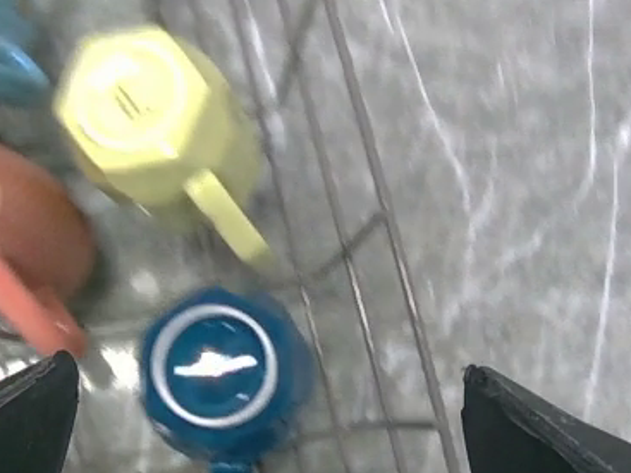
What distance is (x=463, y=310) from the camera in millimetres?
454

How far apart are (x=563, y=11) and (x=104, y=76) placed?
39.5 centimetres

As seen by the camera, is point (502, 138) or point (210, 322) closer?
point (210, 322)

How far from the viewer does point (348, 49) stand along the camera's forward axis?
18.74 inches

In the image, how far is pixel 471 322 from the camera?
453 mm

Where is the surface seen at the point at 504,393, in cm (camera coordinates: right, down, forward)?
(3.5, 2.9, 12.3)

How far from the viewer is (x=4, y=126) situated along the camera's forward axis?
16.68 inches

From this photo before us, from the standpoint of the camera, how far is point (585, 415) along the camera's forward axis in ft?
1.481

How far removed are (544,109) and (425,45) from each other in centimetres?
10.0

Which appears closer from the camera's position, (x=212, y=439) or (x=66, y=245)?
(x=212, y=439)

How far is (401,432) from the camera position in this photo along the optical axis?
422 millimetres

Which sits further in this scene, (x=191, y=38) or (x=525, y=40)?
(x=525, y=40)

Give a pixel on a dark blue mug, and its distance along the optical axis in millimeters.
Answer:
(222,365), 254 millimeters

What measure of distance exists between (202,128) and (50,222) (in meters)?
0.081

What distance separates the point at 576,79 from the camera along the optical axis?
0.526 meters

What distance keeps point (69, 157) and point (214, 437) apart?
24.9cm

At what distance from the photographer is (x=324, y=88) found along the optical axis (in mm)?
479

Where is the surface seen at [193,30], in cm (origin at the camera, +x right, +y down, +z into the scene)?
(-8.3, -14.0, 46.9)

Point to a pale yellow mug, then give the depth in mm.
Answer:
[153,121], 281 mm
